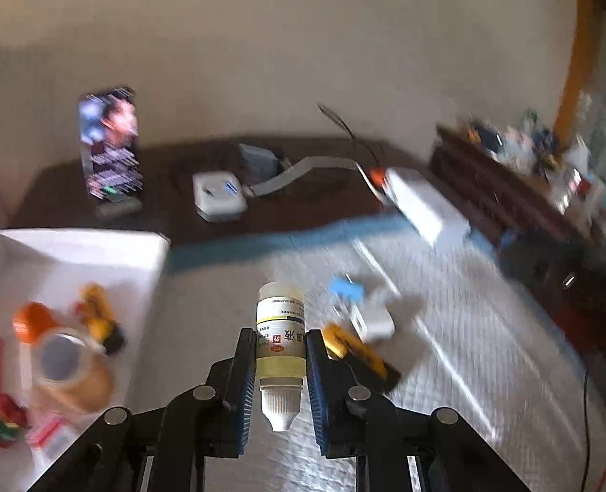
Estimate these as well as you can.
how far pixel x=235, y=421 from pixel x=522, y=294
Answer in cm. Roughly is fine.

44 centimeters.

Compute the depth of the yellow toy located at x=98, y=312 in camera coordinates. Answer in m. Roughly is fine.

0.20 meters.

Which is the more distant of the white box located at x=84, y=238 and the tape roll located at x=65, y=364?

The white box.

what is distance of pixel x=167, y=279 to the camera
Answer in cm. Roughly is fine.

26 centimeters.

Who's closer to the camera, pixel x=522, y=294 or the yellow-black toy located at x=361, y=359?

The yellow-black toy located at x=361, y=359.

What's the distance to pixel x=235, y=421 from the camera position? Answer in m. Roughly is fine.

0.07 meters.

